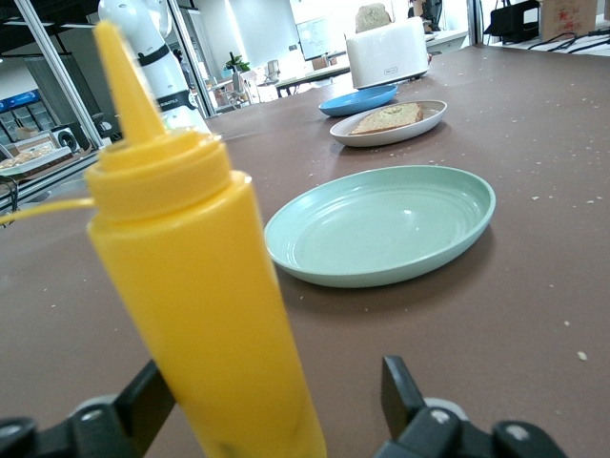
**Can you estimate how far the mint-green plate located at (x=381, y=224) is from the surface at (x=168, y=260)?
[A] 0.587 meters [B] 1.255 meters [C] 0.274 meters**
C

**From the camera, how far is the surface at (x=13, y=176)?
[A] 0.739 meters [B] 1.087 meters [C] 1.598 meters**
C

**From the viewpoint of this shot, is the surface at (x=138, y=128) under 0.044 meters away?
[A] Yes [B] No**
B

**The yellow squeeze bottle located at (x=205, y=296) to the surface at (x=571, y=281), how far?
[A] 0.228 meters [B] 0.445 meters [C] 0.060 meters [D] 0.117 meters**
A

